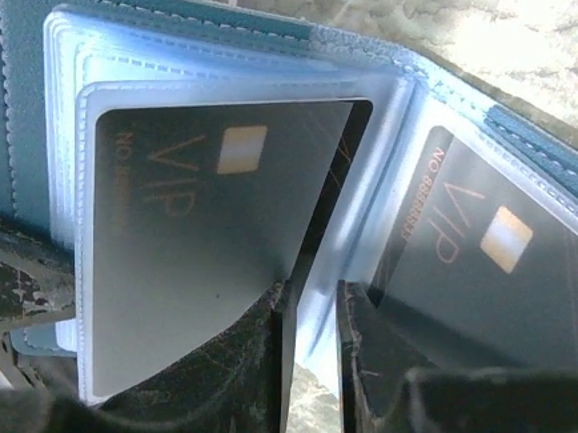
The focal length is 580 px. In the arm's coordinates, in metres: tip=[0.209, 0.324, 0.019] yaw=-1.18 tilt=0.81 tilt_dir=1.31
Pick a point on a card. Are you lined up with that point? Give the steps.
Card: pixel (494, 281)
Spot straight below the gripper: (319, 293)
Error right in the image ≈ 0.047 m
Error up in the image ≈ 0.020 m
Image right, in the arm's axes = (cos(yaw), sin(yaw)) = (cos(-1.18), sin(-1.18)) = (0.381, -0.925)
Image up, in the arm's axes = (-sin(yaw), cos(yaw)) = (0.925, 0.381)
Move = error right * image right + error up * image up = 0.047 * (0.381, -0.925) + 0.020 * (0.925, 0.381) = (0.036, -0.036) m
Target = tip + move = (0.209, 0.324) + (0.036, -0.036) = (0.245, 0.288) m
Length of the move = sqrt(0.036^2 + (-0.036)^2) = 0.051 m
Lined up (within 0.02 m)? 0.051 >= 0.02, so no
